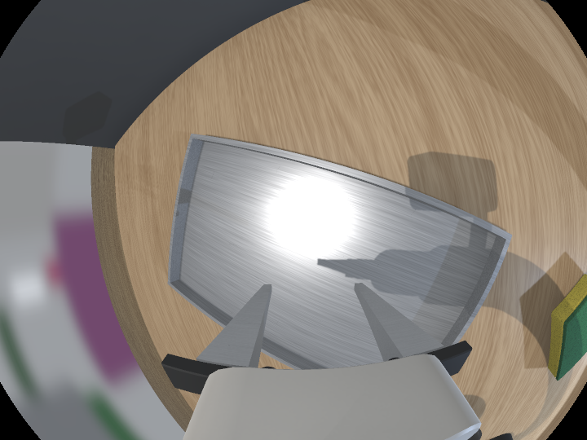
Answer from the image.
Operator: How far away does the tray at [323, 251] sit from the point where this was shot?
A. 499 mm B. 156 mm C. 87 mm D. 279 mm
Robot: B
Operator: How far away does the spot at pixel [322, 112] sit from the point where this was shot?
A. 149 mm B. 223 mm
Robot: A
Operator: How far away does the spot at pixel [152, 292] sit from the point where this was shot?
A. 157 mm B. 267 mm C. 456 mm
Robot: B
Operator: How far away does the spot at pixel [334, 59] sit from the point where this was shot?
A. 492 mm B. 923 mm C. 140 mm D. 262 mm
Robot: C
Operator: How far away does the spot at pixel [174, 24] sit from the point where this was shot?
A. 67 mm B. 125 mm C. 36 mm
Robot: B
Operator: How far away does the spot at pixel [461, 172] sit from the point where this was shot?
A. 114 mm B. 66 mm
Robot: A
Operator: depth from camera for the spot at pixel [334, 262]
A. 72 mm B. 153 mm
Robot: B
